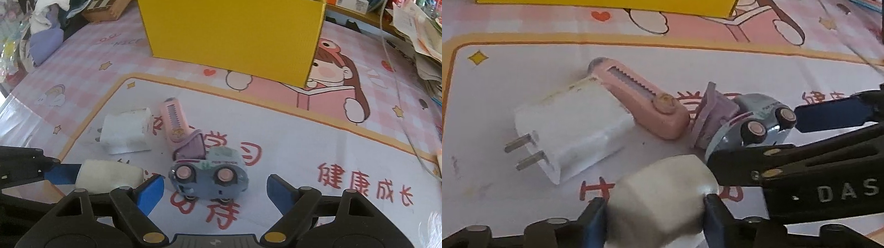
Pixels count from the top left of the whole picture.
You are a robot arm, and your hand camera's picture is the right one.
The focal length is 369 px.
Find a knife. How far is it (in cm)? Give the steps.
Pixel: (639, 95)
Opposite edges: (591, 62), (686, 132)
Size in pixels = sqrt((686 - 591)^2 + (132 - 62)^2) = 118 px
Actual size: about 7.7 cm
Distance from the camera = focal length * actual size / size in pixels = 369 * 7.7 / 118 = 24.1 cm
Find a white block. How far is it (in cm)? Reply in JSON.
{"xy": [659, 209], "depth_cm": 12.7}
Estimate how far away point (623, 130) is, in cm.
19.6
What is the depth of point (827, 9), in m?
0.464
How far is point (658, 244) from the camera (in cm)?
12.3
